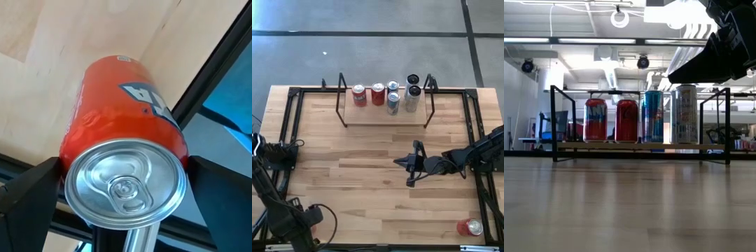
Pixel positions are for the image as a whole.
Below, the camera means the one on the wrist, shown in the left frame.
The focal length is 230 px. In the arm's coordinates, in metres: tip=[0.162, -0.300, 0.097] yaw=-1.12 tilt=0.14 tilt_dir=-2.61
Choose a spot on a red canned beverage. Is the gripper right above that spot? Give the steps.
Red canned beverage: pixel (121, 133)
Going straight down, the gripper lands at: (126, 167)
Gap right in the image: about -0.004 m
Gap up in the image: about 0.023 m
Image right, in the arm's axes = (cos(yaw), sin(yaw)) = (cos(-1.12), sin(-1.12)) = (0.436, -0.900)
Image up, in the arm's axes = (-sin(yaw), cos(yaw)) = (0.900, 0.436)
Move = gap right * image right + gap up * image up = -0.004 * (0.436, -0.900) + 0.023 * (0.900, 0.436) = (0.019, 0.014) m
New position = tip + move = (0.162, -0.300) + (0.019, 0.014) = (0.181, -0.286) m
Length of the move = sqrt(0.019^2 + 0.014^2) = 0.024 m
Lined up (within 0.02 m)? 0.024 >= 0.02, so no
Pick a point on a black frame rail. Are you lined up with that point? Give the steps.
Black frame rail: pixel (209, 70)
Going straight down, the gripper lands at: (126, 167)
Gap right in the image: about 0.083 m
Gap up in the image: about 0.020 m
Image right, in the arm's axes = (cos(yaw), sin(yaw)) = (cos(-1.12), sin(-1.12)) = (0.436, -0.900)
Image up, in the arm's axes = (-sin(yaw), cos(yaw)) = (0.900, 0.436)
Move = gap right * image right + gap up * image up = 0.083 * (0.436, -0.900) + 0.020 * (0.900, 0.436) = (0.054, -0.066) m
New position = tip + move = (0.162, -0.300) + (0.054, -0.066) = (0.216, -0.366) m
Length of the move = sqrt(0.054^2 + (-0.066)^2) = 0.085 m
Lined up (within 0.02 m)? 0.085 >= 0.02, so no
